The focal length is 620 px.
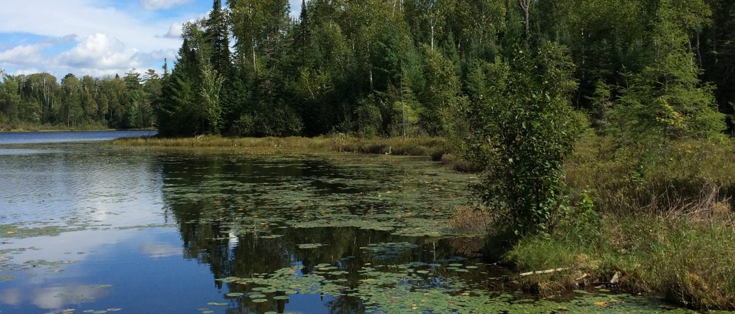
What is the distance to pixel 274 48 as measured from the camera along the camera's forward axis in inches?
2910

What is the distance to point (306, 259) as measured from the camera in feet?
38.3

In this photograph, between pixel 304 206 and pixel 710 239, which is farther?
pixel 304 206

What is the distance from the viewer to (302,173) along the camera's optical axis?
95.8ft

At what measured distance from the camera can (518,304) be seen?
8367 millimetres

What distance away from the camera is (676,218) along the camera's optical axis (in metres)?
10.1

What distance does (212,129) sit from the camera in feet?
223

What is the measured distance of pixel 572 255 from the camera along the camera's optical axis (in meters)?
9.57

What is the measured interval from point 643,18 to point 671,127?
99.1 feet

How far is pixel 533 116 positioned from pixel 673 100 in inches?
687

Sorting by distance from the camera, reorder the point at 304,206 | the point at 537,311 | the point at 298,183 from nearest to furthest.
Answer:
1. the point at 537,311
2. the point at 304,206
3. the point at 298,183

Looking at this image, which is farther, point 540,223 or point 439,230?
point 439,230

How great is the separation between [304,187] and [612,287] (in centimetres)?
1536

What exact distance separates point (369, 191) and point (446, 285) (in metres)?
12.0

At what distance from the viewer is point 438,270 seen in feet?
34.8

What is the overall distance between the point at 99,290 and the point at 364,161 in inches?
1070

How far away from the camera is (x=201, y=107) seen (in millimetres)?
67555

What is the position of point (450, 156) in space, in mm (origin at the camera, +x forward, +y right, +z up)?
(34285, 4576, 41)

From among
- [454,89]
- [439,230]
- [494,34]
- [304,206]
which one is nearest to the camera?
[439,230]

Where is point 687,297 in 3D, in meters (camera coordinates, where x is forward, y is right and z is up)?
(8.01, 4.17, -1.83)

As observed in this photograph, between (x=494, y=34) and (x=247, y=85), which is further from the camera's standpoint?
(x=247, y=85)

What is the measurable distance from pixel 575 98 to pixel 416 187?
3365 cm

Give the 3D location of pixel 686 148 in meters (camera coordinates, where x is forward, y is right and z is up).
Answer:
(16.44, 8.52, 0.22)
